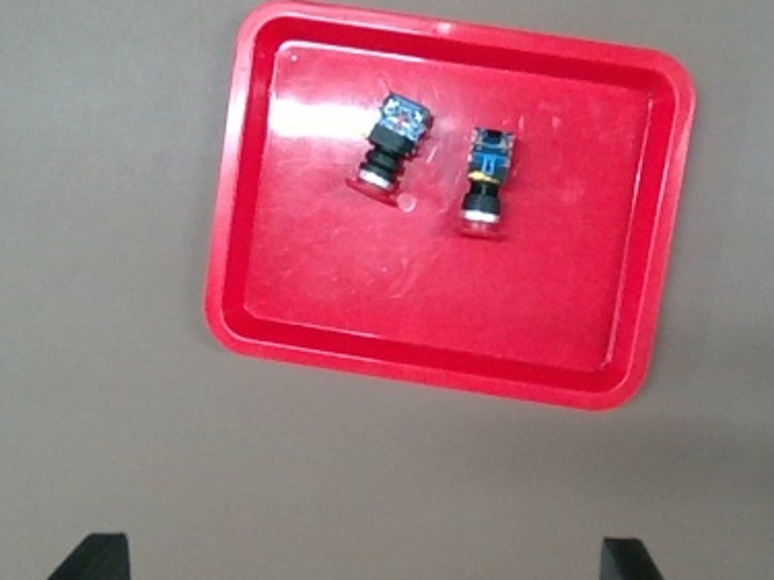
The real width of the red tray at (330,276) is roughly 334 mm.
